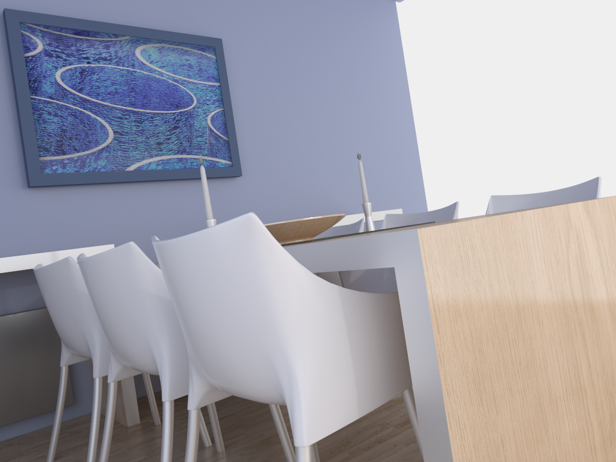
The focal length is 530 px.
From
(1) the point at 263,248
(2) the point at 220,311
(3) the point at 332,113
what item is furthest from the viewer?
(3) the point at 332,113

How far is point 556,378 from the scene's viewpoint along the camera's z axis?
48.0 inches

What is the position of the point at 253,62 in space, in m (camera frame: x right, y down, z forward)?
(-0.38, -1.16, 3.69)

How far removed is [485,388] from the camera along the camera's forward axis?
105cm

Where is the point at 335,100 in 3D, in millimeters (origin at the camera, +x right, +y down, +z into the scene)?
(213, -1017, 4145)

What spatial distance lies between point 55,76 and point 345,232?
1.74 metres

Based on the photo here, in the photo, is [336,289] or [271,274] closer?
[271,274]

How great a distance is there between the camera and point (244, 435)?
2099mm

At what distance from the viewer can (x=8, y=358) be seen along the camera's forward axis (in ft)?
8.23

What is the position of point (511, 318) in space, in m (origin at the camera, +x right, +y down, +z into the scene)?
(0.43, 0.19, 1.13)

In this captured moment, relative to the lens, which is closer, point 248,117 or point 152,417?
point 152,417

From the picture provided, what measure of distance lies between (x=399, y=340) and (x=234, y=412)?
1497 mm

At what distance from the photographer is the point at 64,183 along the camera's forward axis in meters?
2.75

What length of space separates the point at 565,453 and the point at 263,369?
2.43 feet

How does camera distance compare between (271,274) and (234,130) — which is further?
(234,130)

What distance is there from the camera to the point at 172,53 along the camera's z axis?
10.6 ft

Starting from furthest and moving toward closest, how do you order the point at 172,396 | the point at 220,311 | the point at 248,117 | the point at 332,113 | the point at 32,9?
the point at 332,113 > the point at 248,117 > the point at 32,9 > the point at 172,396 > the point at 220,311

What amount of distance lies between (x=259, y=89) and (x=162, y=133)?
2.85ft

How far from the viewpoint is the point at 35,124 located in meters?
2.70

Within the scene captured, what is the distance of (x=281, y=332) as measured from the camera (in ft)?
3.19

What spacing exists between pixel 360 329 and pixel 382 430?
103 centimetres

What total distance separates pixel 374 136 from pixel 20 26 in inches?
103

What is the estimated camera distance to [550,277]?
125 centimetres
